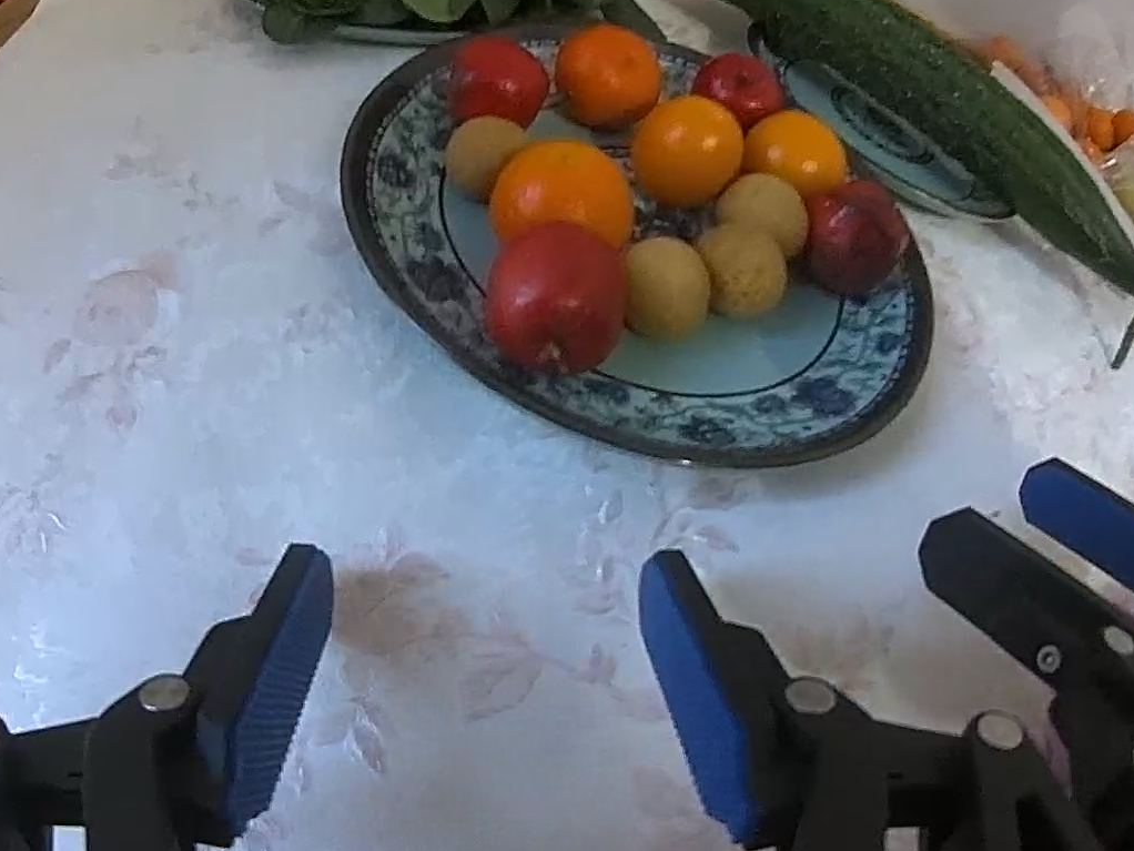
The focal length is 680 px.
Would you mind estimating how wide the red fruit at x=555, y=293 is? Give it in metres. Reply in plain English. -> A gripper closing on the red fruit at x=555, y=293 needs an opening of about 0.030 m.
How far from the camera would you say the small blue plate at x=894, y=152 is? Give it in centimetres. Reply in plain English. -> The small blue plate at x=894, y=152 has a depth from the camera of 24.1 cm.
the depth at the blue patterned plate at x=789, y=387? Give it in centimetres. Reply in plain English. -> The z-distance from the camera to the blue patterned plate at x=789, y=387 is 16.0 cm.
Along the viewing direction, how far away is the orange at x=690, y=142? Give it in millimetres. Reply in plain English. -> Measured from the camera, the orange at x=690, y=142 is 172 mm away.
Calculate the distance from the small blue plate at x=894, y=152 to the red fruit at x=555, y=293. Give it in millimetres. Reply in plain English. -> Going straight from the small blue plate at x=894, y=152 to the red fruit at x=555, y=293 covers 213 mm.
